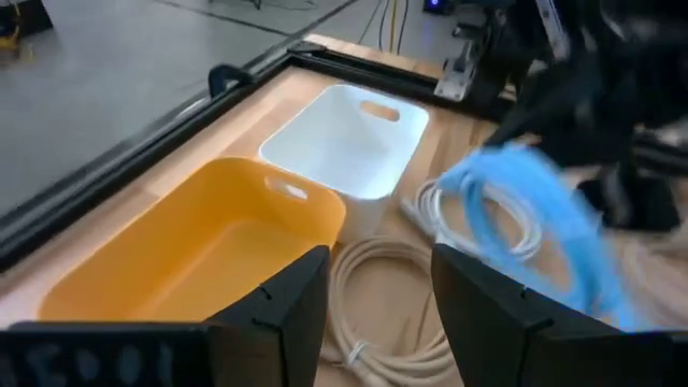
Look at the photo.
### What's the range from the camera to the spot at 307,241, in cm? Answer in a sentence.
Measured from the camera, the spot at 307,241 is 36.3 cm away.

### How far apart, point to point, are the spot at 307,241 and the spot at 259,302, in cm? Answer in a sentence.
Taking depth into account, the spot at 307,241 and the spot at 259,302 are 29.8 cm apart.

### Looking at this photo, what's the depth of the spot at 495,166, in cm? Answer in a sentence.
The spot at 495,166 is at a depth of 15.9 cm.

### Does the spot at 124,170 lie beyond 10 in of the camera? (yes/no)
Yes

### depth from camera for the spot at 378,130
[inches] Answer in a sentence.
From the viewpoint of this photo, the spot at 378,130 is 19.3 in away.

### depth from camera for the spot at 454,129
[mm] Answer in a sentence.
In camera coordinates, the spot at 454,129 has a depth of 567 mm.

